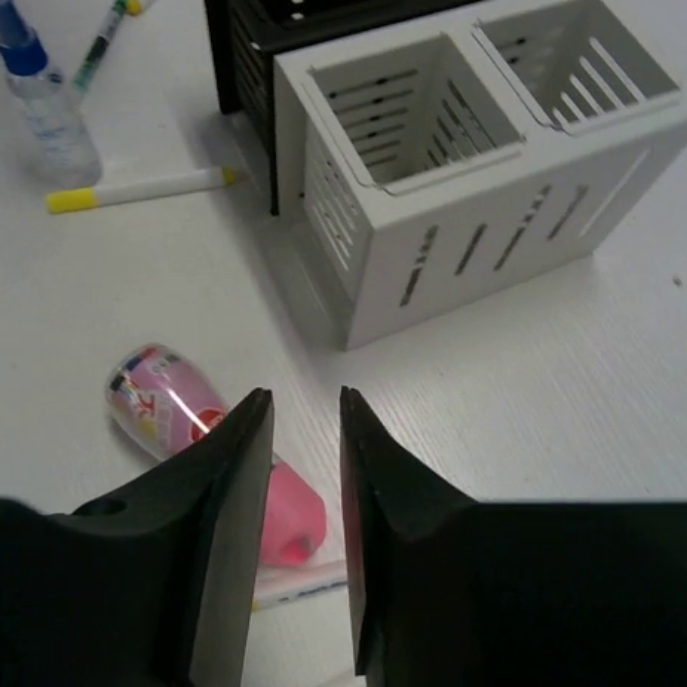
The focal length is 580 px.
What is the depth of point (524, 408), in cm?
34.4
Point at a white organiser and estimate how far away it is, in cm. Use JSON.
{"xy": [393, 149], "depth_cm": 35.2}
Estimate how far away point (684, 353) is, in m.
0.37
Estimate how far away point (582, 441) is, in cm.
33.8
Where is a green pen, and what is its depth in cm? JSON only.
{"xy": [107, 33], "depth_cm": 45.2}
